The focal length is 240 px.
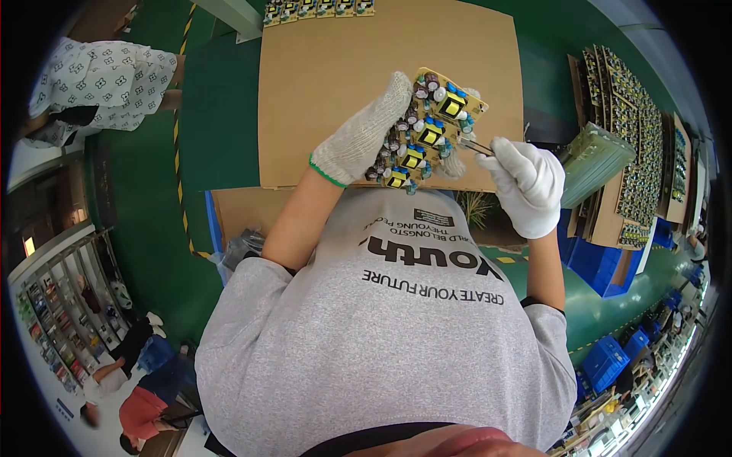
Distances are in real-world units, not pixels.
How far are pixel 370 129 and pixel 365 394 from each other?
196 millimetres

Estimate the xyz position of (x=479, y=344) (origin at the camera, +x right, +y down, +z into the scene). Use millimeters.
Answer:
(95, 94, 162)

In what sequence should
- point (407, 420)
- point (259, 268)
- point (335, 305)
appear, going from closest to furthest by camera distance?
1. point (407, 420)
2. point (335, 305)
3. point (259, 268)

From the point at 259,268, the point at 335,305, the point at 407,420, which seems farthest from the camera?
the point at 259,268

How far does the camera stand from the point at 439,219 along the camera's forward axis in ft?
1.035

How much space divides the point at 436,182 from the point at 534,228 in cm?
23.4

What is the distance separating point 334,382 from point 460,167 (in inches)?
8.21

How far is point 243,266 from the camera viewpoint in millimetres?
261

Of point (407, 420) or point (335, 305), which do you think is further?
point (335, 305)

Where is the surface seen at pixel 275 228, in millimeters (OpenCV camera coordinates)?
(-112, -2, 281)

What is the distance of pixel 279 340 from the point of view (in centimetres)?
15.8

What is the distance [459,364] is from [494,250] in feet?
2.582

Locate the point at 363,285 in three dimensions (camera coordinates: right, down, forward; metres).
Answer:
(-0.002, 0.046, 0.195)

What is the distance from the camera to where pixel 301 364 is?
14.5 cm

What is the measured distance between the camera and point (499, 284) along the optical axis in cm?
20.2

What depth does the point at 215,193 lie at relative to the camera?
672mm

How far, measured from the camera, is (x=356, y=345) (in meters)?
0.159

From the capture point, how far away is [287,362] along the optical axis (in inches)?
5.62

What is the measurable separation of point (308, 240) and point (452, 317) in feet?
0.630

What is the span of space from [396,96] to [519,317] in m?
0.223

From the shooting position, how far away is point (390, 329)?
17.4cm

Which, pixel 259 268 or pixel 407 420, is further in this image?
pixel 259 268

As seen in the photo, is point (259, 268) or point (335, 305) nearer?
point (335, 305)
